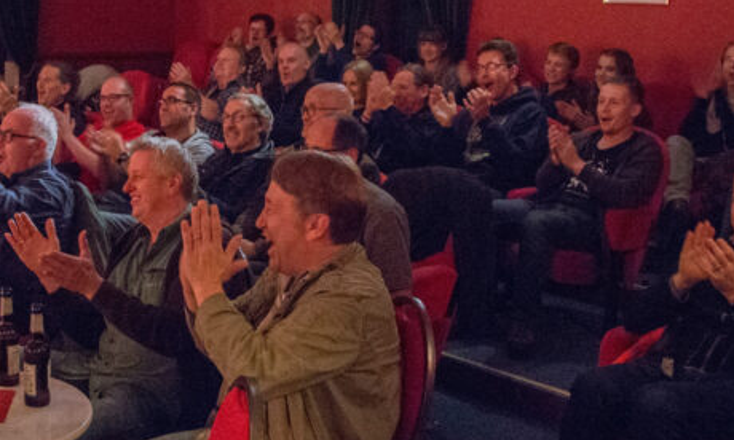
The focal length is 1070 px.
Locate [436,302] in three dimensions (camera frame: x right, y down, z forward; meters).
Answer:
(0.23, 0.28, 3.77)

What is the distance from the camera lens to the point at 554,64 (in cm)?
710

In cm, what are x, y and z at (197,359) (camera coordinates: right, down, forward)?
(-49, 40, 305)

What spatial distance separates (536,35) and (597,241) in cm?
295

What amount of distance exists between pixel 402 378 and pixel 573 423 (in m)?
0.87

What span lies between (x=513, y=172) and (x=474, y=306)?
1.35m

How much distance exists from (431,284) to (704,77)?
4060 millimetres

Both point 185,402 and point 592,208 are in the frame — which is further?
point 592,208

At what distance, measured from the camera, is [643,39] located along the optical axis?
24.4ft

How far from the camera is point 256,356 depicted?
2392 millimetres

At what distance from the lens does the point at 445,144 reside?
600 cm

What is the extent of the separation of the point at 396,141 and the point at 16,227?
3248 millimetres

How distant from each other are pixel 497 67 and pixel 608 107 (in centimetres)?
139

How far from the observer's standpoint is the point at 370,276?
2.57 meters

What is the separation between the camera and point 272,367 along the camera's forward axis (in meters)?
2.37

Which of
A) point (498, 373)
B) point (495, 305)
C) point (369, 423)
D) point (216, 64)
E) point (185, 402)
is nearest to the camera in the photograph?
point (369, 423)

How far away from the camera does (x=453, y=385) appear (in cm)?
485

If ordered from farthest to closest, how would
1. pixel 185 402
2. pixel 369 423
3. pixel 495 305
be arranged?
pixel 495 305 → pixel 185 402 → pixel 369 423

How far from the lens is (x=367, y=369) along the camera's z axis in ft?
8.17

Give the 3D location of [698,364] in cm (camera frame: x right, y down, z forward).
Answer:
(97, 42, 341)

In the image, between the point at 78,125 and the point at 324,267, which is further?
the point at 78,125

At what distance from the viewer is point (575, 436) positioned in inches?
132

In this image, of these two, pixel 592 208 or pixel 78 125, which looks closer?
pixel 592 208
